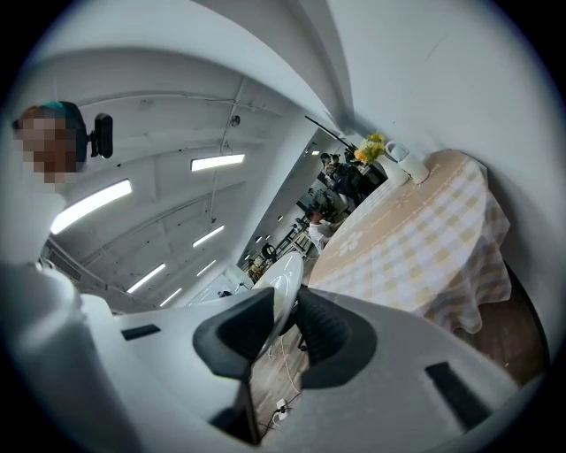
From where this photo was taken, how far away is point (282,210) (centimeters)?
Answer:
Maybe 502.8 centimeters.
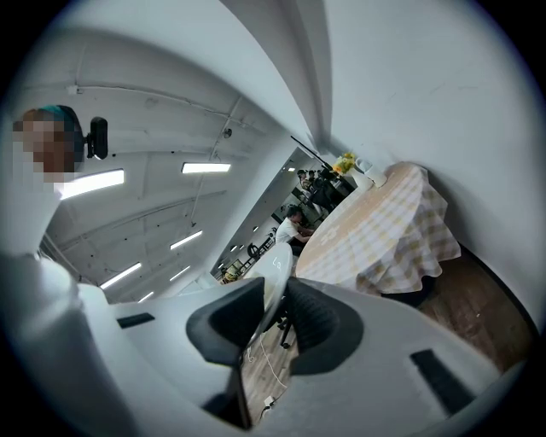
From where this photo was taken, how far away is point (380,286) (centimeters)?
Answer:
Maybe 34.8 centimeters.
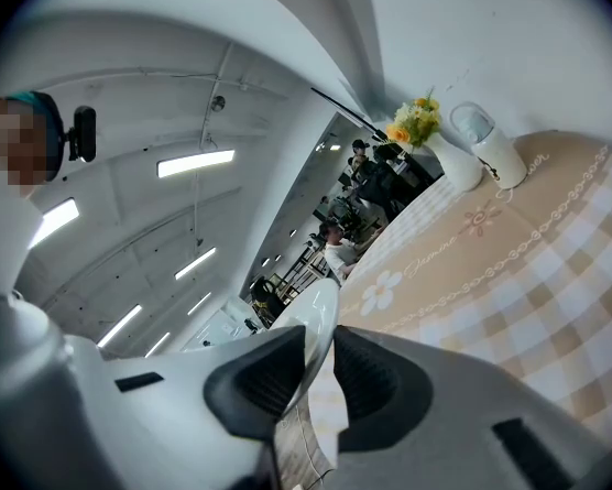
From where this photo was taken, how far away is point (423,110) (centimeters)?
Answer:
Maybe 30.9 centimeters.
